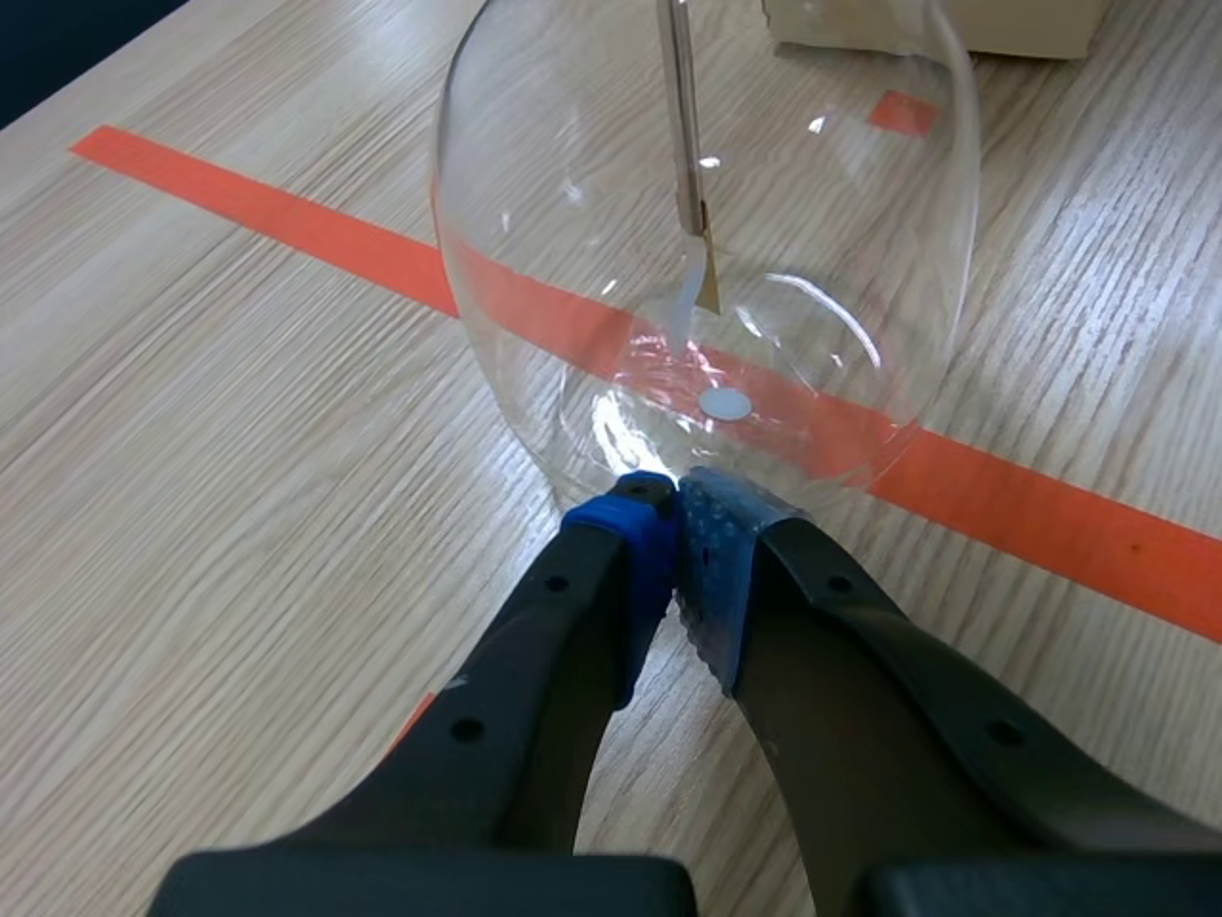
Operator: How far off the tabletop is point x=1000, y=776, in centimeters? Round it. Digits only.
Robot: 7
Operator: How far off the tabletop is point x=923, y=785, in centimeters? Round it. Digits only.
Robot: 6
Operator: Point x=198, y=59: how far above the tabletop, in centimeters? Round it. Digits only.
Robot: 0
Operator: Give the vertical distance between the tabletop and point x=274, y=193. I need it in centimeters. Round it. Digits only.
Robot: 0
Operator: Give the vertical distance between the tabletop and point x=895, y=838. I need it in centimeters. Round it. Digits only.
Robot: 6
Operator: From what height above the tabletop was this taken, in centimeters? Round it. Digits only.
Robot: 14
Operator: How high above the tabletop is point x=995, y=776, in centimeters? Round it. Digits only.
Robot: 7
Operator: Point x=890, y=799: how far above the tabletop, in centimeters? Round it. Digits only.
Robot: 6
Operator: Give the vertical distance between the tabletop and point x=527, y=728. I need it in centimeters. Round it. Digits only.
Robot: 8
